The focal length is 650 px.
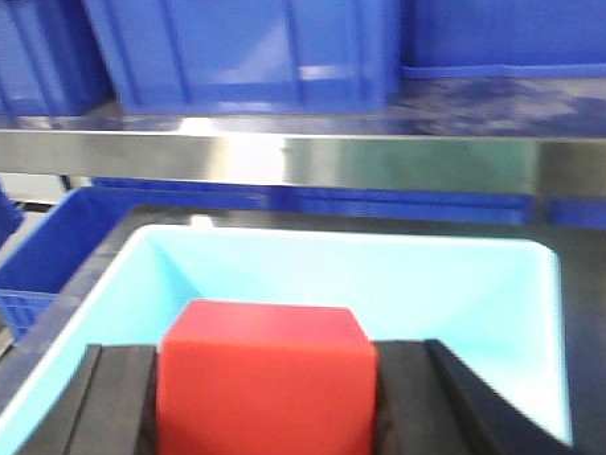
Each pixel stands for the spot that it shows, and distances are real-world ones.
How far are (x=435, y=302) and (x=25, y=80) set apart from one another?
53.8 cm

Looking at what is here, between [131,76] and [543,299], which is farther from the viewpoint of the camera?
[131,76]

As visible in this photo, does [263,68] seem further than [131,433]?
Yes

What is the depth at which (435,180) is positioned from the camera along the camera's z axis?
61.7cm

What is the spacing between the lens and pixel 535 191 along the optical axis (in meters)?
0.596

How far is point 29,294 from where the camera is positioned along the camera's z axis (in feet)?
3.382

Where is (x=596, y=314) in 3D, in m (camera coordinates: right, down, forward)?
(0.234, 0.069, 0.550)

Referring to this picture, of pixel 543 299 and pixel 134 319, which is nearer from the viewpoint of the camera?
pixel 543 299

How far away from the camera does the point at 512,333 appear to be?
49.8 cm

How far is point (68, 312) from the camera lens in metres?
0.616

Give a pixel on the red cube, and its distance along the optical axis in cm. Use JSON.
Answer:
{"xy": [263, 430], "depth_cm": 10.4}

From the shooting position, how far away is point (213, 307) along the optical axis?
0.116 meters

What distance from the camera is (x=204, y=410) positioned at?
0.102 meters

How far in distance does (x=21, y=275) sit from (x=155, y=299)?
698mm

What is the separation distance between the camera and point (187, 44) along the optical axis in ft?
2.254

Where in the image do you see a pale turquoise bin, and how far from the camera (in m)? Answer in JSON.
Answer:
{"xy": [499, 296], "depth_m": 0.486}

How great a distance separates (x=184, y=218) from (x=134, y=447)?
0.651 metres

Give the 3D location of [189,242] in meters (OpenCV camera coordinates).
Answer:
(-0.094, 0.013, 0.535)

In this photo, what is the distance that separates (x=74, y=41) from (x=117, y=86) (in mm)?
75
